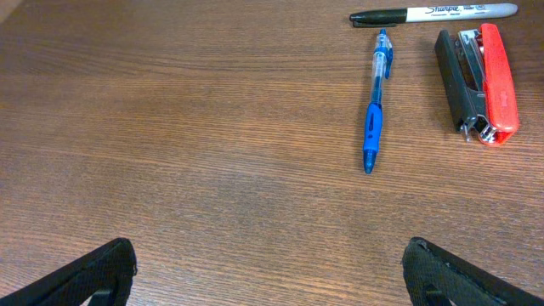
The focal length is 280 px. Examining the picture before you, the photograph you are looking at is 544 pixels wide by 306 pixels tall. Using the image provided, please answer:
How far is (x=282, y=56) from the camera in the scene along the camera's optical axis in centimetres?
26.9

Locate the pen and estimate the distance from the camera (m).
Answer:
(374, 105), 0.210 m

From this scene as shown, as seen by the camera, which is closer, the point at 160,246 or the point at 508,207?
the point at 508,207

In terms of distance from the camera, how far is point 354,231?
181 millimetres

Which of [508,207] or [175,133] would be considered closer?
[508,207]

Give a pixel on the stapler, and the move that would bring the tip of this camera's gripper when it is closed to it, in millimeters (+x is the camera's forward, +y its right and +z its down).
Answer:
(480, 81), offset (98, 148, -85)

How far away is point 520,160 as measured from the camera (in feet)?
0.596

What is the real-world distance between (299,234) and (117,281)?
12.3 centimetres

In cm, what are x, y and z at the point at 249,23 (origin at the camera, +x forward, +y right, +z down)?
(30.5, -2.6, -14.5)

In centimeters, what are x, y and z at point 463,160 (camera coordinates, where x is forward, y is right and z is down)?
(18.9, 13.2, 0.4)

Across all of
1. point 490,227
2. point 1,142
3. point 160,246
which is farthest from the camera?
point 1,142

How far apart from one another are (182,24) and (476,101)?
0.309 m

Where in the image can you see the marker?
(433, 12)

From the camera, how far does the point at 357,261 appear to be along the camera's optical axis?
0.565ft

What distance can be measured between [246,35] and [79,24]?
0.841ft

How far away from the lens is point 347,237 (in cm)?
18.0

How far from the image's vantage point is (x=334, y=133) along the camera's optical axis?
0.716ft

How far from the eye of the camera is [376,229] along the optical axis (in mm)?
179

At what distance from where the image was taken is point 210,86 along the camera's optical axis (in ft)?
0.883

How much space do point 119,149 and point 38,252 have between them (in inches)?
3.98
